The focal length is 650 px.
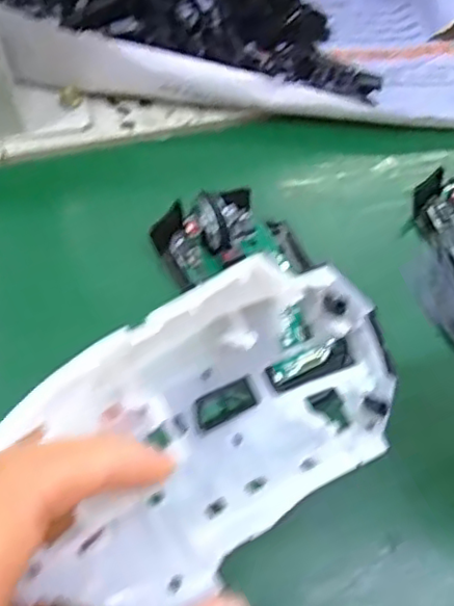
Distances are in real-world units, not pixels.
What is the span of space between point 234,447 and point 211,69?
22.9 centimetres

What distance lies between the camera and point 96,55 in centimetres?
34.8

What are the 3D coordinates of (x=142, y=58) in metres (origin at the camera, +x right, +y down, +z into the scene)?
(-0.042, -0.122, 0.346)

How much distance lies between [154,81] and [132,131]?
0.092 ft

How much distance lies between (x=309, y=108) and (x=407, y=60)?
3.18 inches

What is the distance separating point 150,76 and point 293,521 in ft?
0.78

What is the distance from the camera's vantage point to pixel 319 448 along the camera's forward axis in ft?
0.59

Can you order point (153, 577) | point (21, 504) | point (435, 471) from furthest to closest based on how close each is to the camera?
point (435, 471) → point (153, 577) → point (21, 504)

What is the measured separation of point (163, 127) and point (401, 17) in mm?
166

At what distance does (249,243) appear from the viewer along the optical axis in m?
0.32

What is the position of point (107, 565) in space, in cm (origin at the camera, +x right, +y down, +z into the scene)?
(-3.0, 6.6, 16.0)

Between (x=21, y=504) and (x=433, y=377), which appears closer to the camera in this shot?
(x=21, y=504)

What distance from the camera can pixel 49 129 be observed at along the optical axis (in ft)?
1.18

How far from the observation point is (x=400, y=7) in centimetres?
41.0

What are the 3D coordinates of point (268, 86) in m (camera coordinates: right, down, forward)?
(0.022, -0.112, 0.354)

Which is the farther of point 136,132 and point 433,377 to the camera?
point 136,132

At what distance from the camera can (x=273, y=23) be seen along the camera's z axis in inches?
15.41

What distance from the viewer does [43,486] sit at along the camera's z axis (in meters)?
0.13

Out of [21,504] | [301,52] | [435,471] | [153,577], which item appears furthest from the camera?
[301,52]

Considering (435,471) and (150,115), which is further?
(150,115)

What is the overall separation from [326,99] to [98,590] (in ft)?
0.92

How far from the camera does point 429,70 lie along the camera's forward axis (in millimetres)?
391

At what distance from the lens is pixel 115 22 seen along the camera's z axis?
38.6cm
